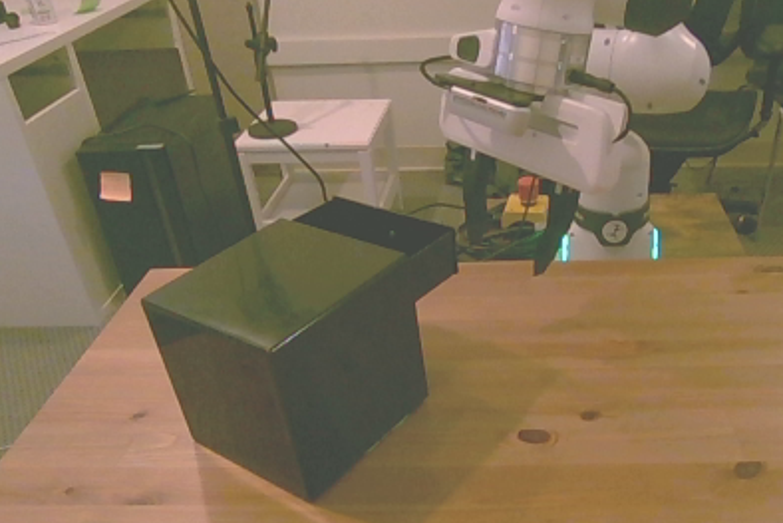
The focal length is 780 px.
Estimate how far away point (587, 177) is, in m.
0.670
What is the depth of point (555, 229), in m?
0.725
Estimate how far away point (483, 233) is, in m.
0.805
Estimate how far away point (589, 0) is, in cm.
65.0
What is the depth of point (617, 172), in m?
0.679
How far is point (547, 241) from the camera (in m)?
0.728
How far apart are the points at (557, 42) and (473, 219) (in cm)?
20.3
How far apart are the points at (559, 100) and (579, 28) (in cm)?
6.0
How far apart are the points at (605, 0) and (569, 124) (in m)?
0.132
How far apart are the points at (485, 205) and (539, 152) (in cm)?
10.8
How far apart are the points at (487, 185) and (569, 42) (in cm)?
17.4
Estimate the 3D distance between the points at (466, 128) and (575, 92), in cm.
12.7
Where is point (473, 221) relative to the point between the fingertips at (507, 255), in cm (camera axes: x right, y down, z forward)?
-3.4, -3.5, 0.6
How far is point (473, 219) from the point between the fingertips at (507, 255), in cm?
5.0
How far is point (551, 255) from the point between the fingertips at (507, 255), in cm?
5.3
